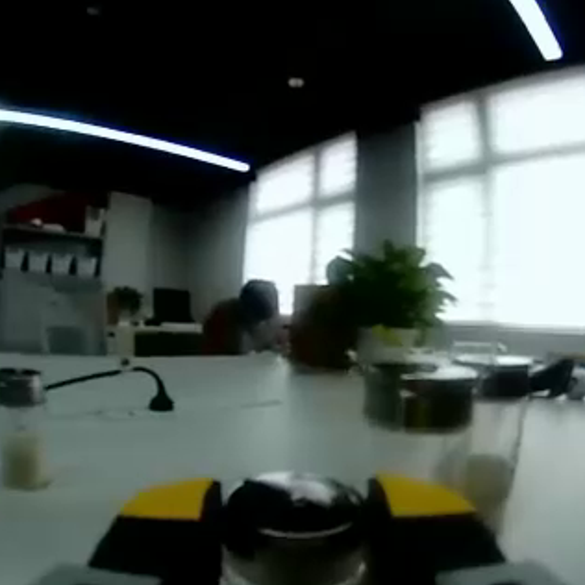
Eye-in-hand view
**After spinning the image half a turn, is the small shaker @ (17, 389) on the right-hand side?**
yes

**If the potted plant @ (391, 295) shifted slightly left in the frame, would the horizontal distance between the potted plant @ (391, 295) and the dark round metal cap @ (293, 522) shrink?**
yes

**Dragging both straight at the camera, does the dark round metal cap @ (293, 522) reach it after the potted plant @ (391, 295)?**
no

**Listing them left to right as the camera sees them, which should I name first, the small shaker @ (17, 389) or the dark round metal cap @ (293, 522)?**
the small shaker

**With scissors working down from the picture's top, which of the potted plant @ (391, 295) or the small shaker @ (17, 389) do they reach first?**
the potted plant

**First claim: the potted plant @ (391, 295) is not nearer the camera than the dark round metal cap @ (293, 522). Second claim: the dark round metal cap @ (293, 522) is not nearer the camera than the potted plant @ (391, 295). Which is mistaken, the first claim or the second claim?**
the second claim

